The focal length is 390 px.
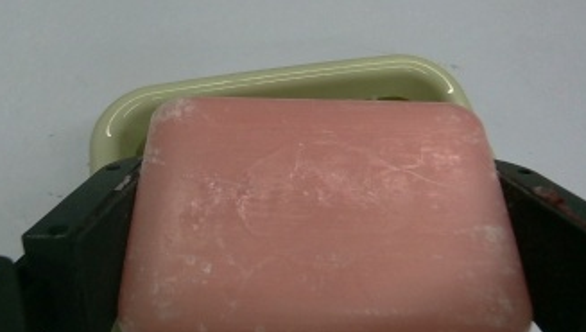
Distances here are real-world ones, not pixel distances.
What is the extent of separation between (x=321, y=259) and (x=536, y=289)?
0.042 meters

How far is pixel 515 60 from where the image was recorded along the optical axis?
188mm

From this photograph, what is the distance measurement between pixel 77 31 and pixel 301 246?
156mm

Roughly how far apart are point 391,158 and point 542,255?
0.107 ft

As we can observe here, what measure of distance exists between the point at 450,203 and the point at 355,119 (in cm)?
2.5

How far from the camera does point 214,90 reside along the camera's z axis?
124 millimetres

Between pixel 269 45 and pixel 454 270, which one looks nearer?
pixel 454 270

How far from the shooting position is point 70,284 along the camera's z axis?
0.062m

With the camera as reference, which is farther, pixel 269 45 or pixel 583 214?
pixel 269 45

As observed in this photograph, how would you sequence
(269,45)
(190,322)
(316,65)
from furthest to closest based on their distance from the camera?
(269,45), (316,65), (190,322)

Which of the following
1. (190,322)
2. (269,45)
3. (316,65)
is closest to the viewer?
(190,322)

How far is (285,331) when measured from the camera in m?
0.066

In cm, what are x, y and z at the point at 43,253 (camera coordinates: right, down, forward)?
(-4.0, 1.4, 6.0)

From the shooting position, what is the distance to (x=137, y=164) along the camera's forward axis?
0.281 ft

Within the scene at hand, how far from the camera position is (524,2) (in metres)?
0.207

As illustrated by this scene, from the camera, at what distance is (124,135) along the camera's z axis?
11.7 cm

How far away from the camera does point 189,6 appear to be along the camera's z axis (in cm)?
18.0

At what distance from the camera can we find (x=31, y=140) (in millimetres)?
143

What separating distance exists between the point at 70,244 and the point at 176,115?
0.034 m

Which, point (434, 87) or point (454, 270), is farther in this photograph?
point (434, 87)

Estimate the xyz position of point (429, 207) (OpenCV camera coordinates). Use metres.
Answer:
(0.026, 0.008, 0.076)

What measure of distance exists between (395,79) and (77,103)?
12.4 centimetres

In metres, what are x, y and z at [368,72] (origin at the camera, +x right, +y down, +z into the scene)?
(0.026, -0.032, 0.135)
